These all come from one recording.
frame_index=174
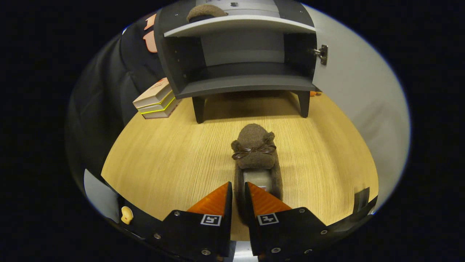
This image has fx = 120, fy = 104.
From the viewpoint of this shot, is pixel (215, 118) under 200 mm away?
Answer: no
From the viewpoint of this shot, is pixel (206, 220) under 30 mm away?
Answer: no
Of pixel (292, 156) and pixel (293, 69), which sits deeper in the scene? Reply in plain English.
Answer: Between pixel (292, 156) and pixel (293, 69), the more distant from the lens is pixel (293, 69).
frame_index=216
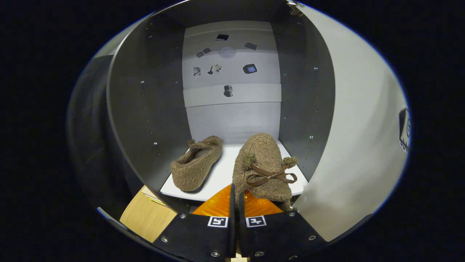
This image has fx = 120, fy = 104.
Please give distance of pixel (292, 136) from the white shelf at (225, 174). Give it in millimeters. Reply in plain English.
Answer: The actual distance between pixel (292, 136) and the white shelf at (225, 174) is close to 226 mm.
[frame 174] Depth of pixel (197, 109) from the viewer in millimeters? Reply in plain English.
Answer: The distance between the lens and pixel (197, 109) is 314 mm.
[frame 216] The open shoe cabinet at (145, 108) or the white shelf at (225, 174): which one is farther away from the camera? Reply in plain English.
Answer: Between the white shelf at (225, 174) and the open shoe cabinet at (145, 108), the one that lies farther from the camera is the white shelf.
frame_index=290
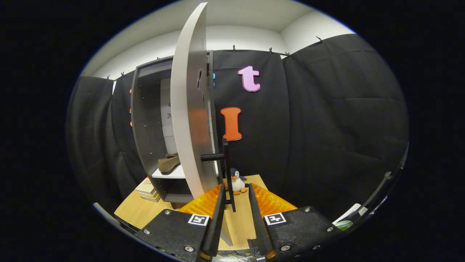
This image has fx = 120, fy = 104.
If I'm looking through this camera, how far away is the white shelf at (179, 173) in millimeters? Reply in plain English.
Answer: The camera is separated from the white shelf at (179, 173) by 522 mm.
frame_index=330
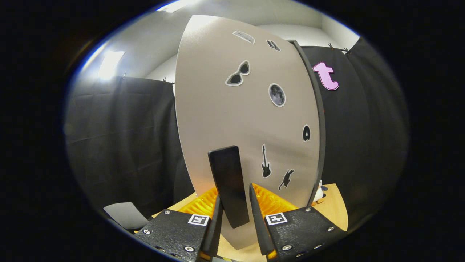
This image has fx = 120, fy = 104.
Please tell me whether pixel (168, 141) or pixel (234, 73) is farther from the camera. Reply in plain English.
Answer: As for pixel (168, 141) and pixel (234, 73), the farther away is pixel (168, 141).
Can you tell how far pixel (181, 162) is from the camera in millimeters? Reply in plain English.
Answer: Pixel (181, 162) lies at roughly 1179 mm from the camera.
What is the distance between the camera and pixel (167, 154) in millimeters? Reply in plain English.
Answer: The camera is separated from pixel (167, 154) by 1105 mm.
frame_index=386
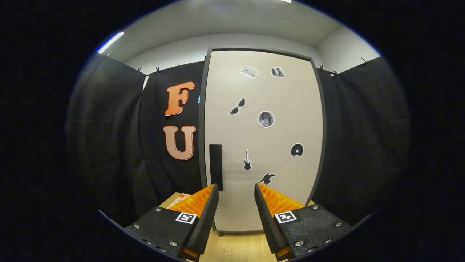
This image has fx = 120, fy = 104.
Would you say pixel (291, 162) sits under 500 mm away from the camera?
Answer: yes
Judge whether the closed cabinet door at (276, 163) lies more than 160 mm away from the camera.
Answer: yes
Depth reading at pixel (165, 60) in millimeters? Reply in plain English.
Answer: From the viewpoint of this photo, pixel (165, 60) is 839 mm away.
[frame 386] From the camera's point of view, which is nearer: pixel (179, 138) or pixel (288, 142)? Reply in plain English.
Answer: From the camera's viewpoint, the closer of pixel (179, 138) and pixel (288, 142) is pixel (288, 142).
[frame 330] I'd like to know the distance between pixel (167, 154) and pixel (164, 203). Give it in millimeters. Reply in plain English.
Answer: The distance of pixel (167, 154) from pixel (164, 203) is about 664 mm.
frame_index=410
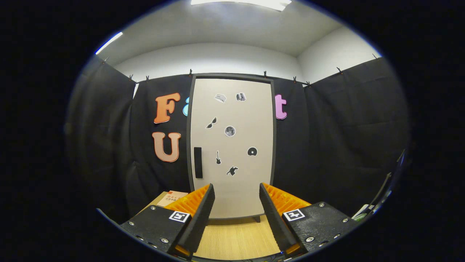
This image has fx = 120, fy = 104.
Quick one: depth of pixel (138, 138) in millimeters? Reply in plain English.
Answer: Seen from the camera, pixel (138, 138) lies at a depth of 719 mm.
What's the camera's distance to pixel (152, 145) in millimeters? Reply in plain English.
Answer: The camera sees pixel (152, 145) at a depth of 743 mm.
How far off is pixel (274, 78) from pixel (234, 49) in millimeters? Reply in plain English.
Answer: Straight-line distance, pixel (234, 49) to pixel (274, 78): 807 mm.
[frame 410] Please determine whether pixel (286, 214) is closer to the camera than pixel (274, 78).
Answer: yes
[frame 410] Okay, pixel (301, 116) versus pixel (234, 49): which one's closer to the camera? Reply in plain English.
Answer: Depth-wise, of pixel (301, 116) and pixel (234, 49), the nearer is pixel (301, 116).
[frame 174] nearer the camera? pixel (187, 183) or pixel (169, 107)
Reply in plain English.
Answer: Of pixel (187, 183) and pixel (169, 107), the lower depth value goes to pixel (187, 183).
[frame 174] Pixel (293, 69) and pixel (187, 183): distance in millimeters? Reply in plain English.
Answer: Going straight from pixel (293, 69) to pixel (187, 183) covers 496 mm.
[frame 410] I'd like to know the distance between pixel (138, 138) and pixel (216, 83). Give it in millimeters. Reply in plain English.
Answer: distance from pixel (138, 138) to pixel (216, 83) is roughly 823 mm
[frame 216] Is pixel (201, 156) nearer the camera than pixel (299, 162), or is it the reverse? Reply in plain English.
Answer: Of pixel (201, 156) and pixel (299, 162), nearest the camera position is pixel (201, 156).
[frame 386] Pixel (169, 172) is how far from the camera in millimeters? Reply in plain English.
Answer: The z-distance from the camera to pixel (169, 172) is 691 mm.
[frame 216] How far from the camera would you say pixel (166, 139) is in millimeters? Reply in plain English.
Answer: Pixel (166, 139) is at a depth of 290 mm.
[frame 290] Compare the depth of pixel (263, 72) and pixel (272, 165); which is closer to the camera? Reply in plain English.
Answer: Between pixel (263, 72) and pixel (272, 165), the lens is nearest to pixel (263, 72).
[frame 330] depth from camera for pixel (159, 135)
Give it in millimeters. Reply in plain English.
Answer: The z-distance from the camera to pixel (159, 135) is 1050 mm.
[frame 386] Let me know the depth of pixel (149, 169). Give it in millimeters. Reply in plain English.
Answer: The picture puts pixel (149, 169) at a depth of 696 mm.
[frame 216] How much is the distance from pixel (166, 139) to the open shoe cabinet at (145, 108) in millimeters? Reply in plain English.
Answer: The 3D distance between pixel (166, 139) and the open shoe cabinet at (145, 108) comes to 117 mm.
